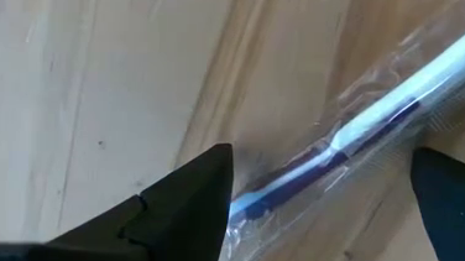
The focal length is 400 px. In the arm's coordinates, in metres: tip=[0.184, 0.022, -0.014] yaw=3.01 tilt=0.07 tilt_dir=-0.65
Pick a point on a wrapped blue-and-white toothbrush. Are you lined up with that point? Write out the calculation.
Wrapped blue-and-white toothbrush: at (445, 59)
Where the gripper would land: (325, 169)
Error right in the image ≈ 0.025 m
Error up in the image ≈ 0.034 m
Image right, in the arm's axes = (cos(yaw), sin(yaw)) = (cos(3.01), sin(3.01)) = (-0.991, 0.131)
Image up, in the arm's axes = (-sin(yaw), cos(yaw)) = (-0.131, -0.991)
Move = error right × image right + error up × image up = 0.025 × (-0.991, 0.131) + 0.034 × (-0.131, -0.991) = (-0.029, -0.030) m
Target = tip + move = (0.184, 0.022) + (-0.029, -0.030) = (0.155, -0.008) m
Distance to move = √((-0.029)² + (-0.030)²) = 0.042 m
Lined up (within 0.02 m)? 0.042 ≥ 0.02, so no
